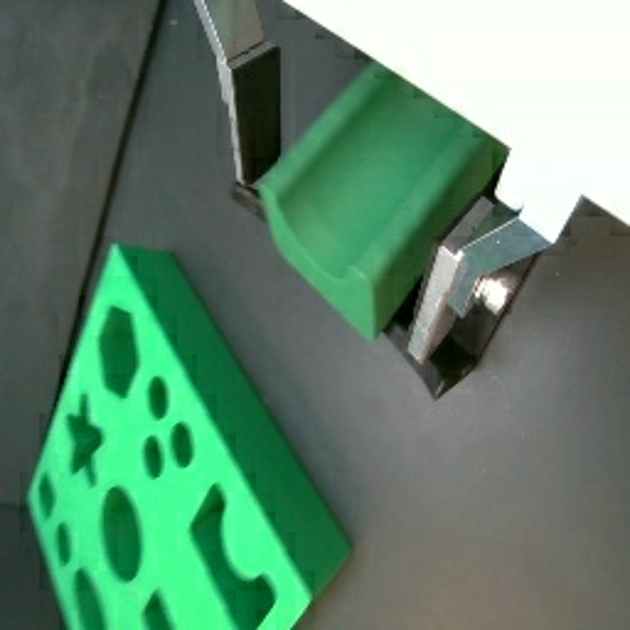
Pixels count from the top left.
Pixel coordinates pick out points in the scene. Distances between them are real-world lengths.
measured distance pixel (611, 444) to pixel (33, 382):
501 mm
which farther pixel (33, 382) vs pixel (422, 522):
Pixel (33, 382)
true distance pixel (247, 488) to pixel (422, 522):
99 mm
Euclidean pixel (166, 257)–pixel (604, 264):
291 mm
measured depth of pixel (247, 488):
218 mm
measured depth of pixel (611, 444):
169 mm
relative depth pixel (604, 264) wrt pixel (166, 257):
-148 mm
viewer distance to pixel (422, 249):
147 mm
